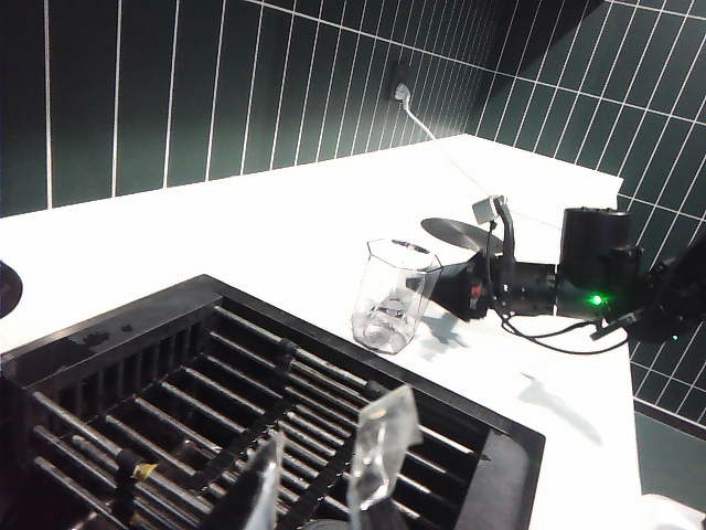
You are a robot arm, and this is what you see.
<question>What's the straight distance from pixel (653,173) over to pixel (276,426), in centimetres? Just the number.</question>
<answer>169.9</answer>
<question>What's the straight distance from pixel (75,433) over to pixel (171,484), in centimetres? Just the number.</question>
<answer>9.9</answer>
<question>What's the straight distance from pixel (391,212) over to pixel (349,335), in centimetres? Just the number.</question>
<answer>47.9</answer>
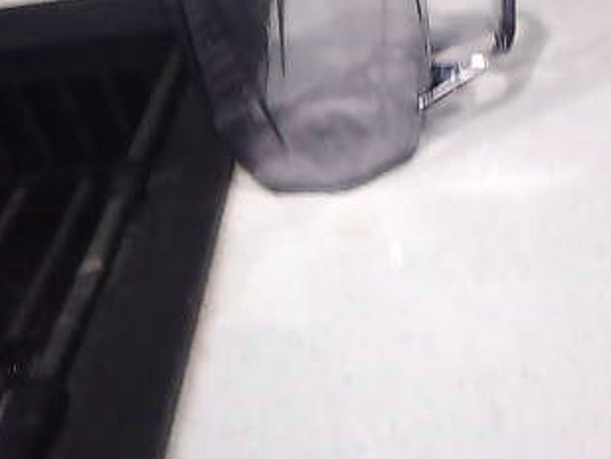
<question>What's the straight distance from pixel (277,88) over to pixel (349,14), in centimetres? Just the number.</question>
<answer>2.9</answer>
<question>What's the straight distance from pixel (246,274) over to pixel (204,448), in centimetres? Just the number.</question>
<answer>5.8</answer>
<question>What's the straight distance from pixel (163,54) over to pixel (410,277), in centimetres? Just the number.</question>
<answer>19.2</answer>
